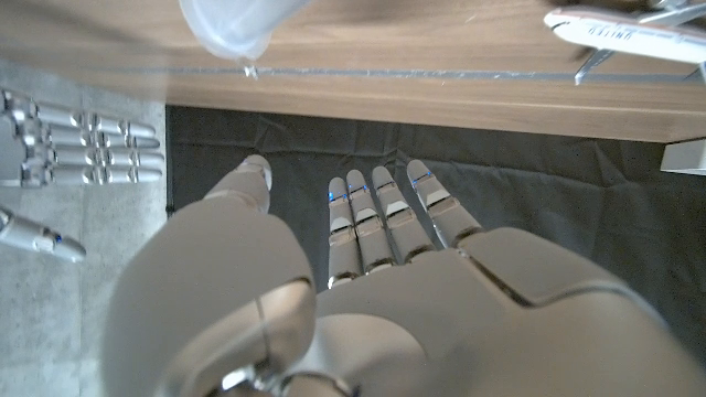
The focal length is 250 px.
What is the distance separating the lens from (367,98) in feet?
1.421

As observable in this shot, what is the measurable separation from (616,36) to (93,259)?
3.774ft

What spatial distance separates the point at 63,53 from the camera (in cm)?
43.2

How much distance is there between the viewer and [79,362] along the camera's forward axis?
76.2 cm

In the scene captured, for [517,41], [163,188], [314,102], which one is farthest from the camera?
[163,188]

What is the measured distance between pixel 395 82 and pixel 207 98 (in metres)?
0.513

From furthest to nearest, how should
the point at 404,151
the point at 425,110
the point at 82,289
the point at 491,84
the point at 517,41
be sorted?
the point at 82,289 → the point at 404,151 → the point at 425,110 → the point at 491,84 → the point at 517,41

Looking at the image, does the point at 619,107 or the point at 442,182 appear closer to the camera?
the point at 619,107

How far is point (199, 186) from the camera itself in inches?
31.84

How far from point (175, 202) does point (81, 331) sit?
438 mm

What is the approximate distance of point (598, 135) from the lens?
443 millimetres

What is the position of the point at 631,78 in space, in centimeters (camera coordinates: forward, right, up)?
(24.6, 28.4, 11.6)

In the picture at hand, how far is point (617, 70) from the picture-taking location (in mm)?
236

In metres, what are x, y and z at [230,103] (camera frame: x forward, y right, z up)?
(0.634, -0.304, 0.243)

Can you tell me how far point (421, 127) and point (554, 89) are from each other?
0.908 feet

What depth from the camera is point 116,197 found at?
77.8 cm

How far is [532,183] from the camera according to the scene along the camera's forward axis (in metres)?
0.495

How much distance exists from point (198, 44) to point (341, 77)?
0.619 ft

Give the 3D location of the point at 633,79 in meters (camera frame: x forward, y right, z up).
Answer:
(0.247, 0.288, 0.116)

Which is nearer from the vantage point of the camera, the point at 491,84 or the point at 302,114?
the point at 491,84

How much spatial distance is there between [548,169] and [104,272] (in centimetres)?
123.9

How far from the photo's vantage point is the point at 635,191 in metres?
0.446

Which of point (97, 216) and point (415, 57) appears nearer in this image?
point (415, 57)
